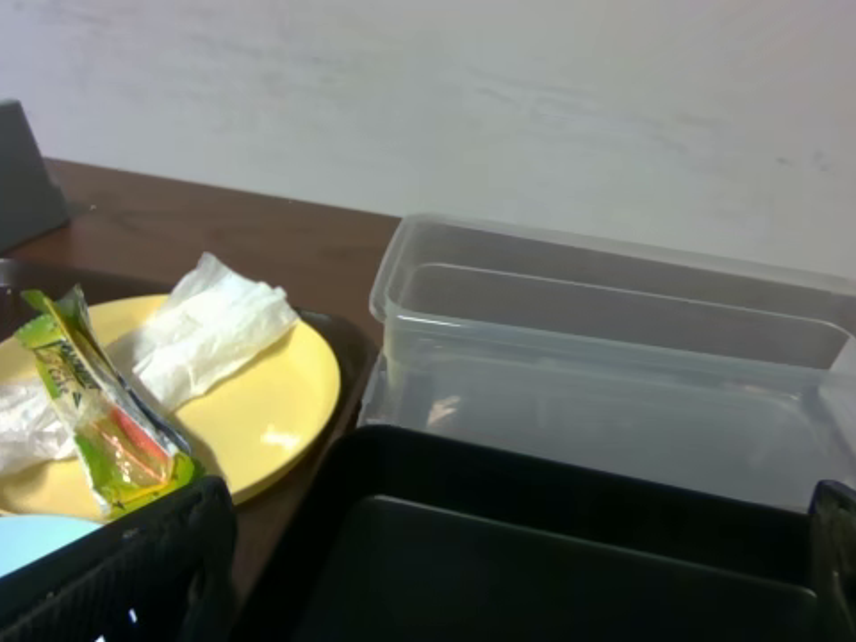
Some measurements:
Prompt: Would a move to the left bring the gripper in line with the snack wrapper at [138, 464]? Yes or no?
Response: yes

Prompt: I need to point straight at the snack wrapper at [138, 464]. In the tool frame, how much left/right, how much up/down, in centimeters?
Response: 17.4 centimeters to the left, 10.0 centimeters down

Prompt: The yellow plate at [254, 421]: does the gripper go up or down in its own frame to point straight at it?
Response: down

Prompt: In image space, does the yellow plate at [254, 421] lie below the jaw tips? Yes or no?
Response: no

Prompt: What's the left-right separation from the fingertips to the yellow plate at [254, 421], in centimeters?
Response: 14.6 centimeters to the left

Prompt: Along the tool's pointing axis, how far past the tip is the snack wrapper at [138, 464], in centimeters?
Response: 14.0 centimeters

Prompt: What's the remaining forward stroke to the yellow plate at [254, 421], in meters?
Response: 0.198 meters

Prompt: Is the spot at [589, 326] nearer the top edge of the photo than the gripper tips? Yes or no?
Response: yes

